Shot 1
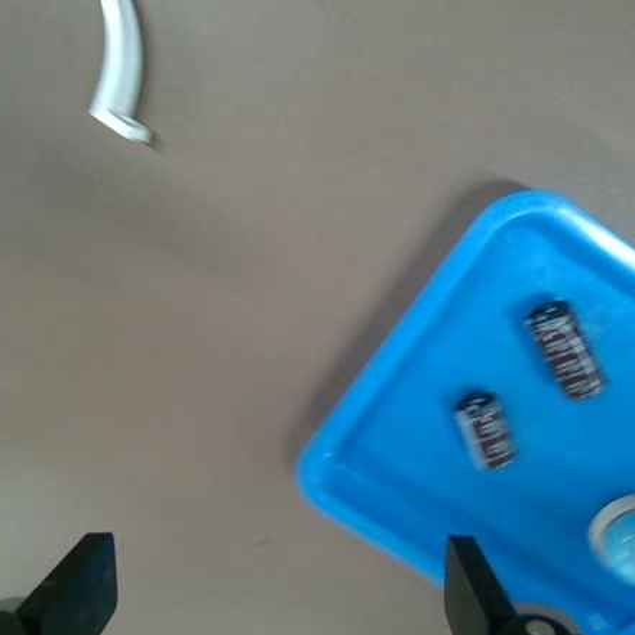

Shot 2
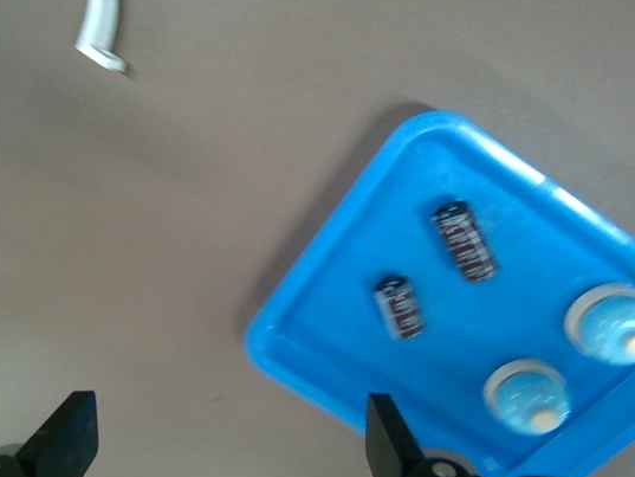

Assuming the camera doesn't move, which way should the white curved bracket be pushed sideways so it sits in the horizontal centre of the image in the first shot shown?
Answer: right
